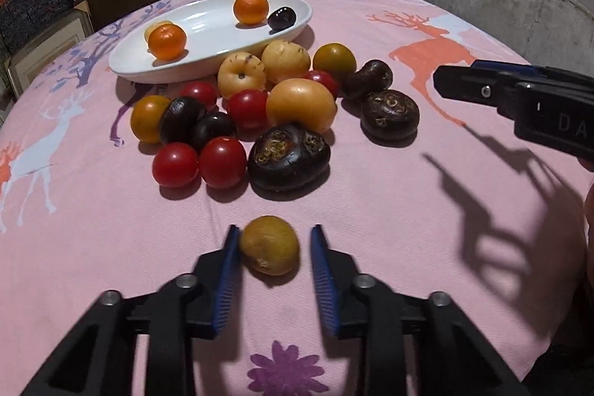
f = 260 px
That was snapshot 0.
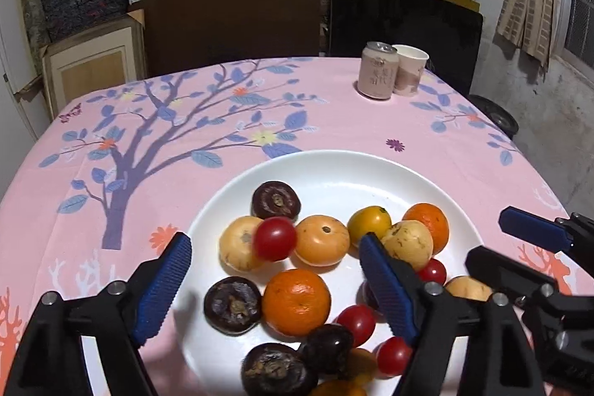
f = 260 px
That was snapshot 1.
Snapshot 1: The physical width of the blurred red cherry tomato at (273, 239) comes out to 29 mm.
